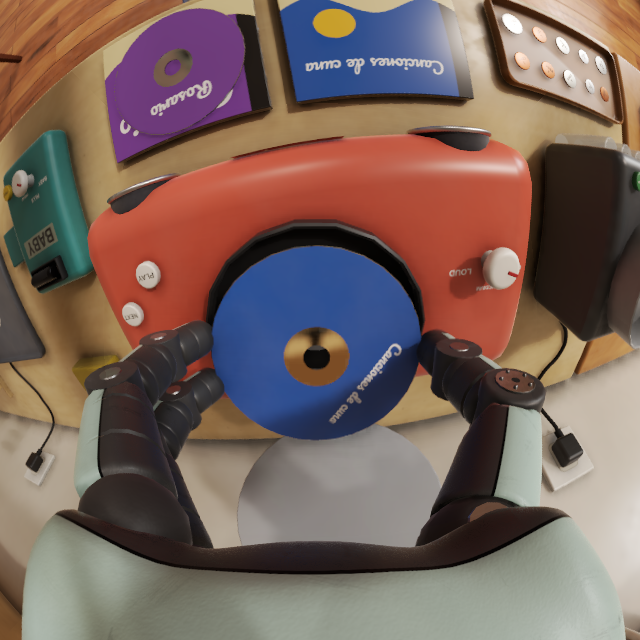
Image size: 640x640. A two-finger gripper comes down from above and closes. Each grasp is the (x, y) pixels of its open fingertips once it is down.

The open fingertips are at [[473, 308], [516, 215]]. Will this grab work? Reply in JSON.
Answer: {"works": true}

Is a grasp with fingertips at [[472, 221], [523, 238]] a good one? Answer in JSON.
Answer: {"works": false, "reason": "slips"}

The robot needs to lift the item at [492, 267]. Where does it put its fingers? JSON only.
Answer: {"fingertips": [[472, 292], [508, 229]]}

